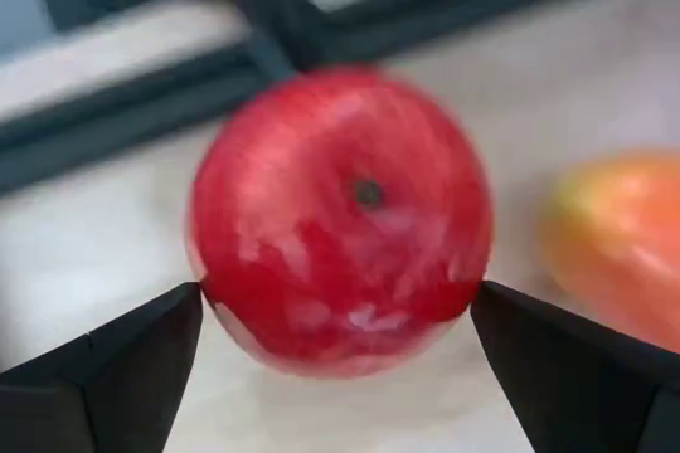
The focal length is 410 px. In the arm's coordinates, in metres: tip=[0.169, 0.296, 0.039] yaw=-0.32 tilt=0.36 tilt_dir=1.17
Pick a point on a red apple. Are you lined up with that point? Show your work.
Red apple: at (340, 220)
Spot straight below the gripper: (337, 301)
Error right in the image ≈ -0.002 m
Error up in the image ≈ 0.022 m
Image right, in the arm's axes = (cos(yaw), sin(yaw)) = (cos(-0.32), sin(-0.32)) = (0.949, -0.315)
Image up, in the arm's axes = (-sin(yaw), cos(yaw)) = (0.315, 0.949)
Move = error right · image right + error up · image up = -0.002 · (0.949, -0.315) + 0.022 · (0.315, 0.949) = (0.005, 0.022) m
New position = tip + move = (0.169, 0.296) + (0.005, 0.022) = (0.174, 0.318) m
Distance to move = √(0.005² + 0.022²) = 0.023 m
Lined up (within 0.02 m)? 0.023 ≥ 0.02, so no
